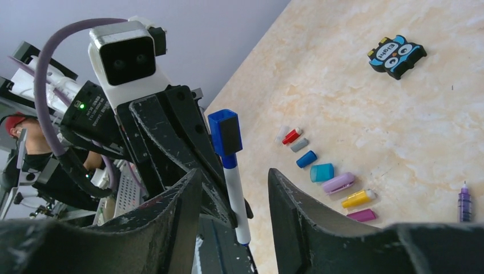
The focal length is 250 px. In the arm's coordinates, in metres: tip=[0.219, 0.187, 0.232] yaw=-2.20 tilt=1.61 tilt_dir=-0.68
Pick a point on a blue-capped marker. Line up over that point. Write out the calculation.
Blue-capped marker: pixel (224, 118)
Spot straight below the gripper: (235, 172)
Gap right in the picture ≈ 0.023 m, after correcting for the viewing angle (in raw pixels, the point is left of the landing spot)
Gap up in the picture ≈ 0.007 m
Picture right, in the arm's axes = (cos(yaw), sin(yaw)) = (cos(-2.20), sin(-2.20)) = (-0.589, -0.808)
Picture up, in the arm's axes = (-sin(yaw), cos(yaw)) = (0.808, -0.589)
Move = gap right × picture right + gap up × picture up = 0.023 × (-0.589, -0.808) + 0.007 × (0.808, -0.589) = (-0.008, -0.023) m
New position = tip + move = (0.219, 0.187) + (-0.008, -0.023) = (0.211, 0.164) m
Distance to move = √((-0.008)² + (-0.023)²) = 0.024 m
Lined up to begin with (within 0.02 m)? 0.024 ≥ 0.02, so no
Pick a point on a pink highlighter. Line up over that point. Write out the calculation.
Pink highlighter: pixel (342, 182)
Spot straight below the gripper: (235, 172)
Gap right in the picture ≈ -0.010 m, after correcting for the viewing angle (in raw pixels, the point is right of the landing spot)
Gap up in the picture ≈ 0.092 m, after correcting for the viewing angle (in raw pixels, the point is below the landing spot)
Picture right, in the arm's axes = (cos(yaw), sin(yaw)) = (cos(-2.20), sin(-2.20)) = (-0.589, -0.808)
Picture up, in the arm's axes = (-sin(yaw), cos(yaw)) = (0.808, -0.589)
Move = gap right × picture right + gap up × picture up = -0.010 × (-0.589, -0.808) + 0.092 × (0.808, -0.589) = (0.080, -0.046) m
New position = tip + move = (0.219, 0.187) + (0.080, -0.046) = (0.299, 0.141) m
Distance to move = √(0.080² + (-0.046)²) = 0.092 m
Lined up to begin with (within 0.02 m)? 0.092 ≥ 0.02, so no
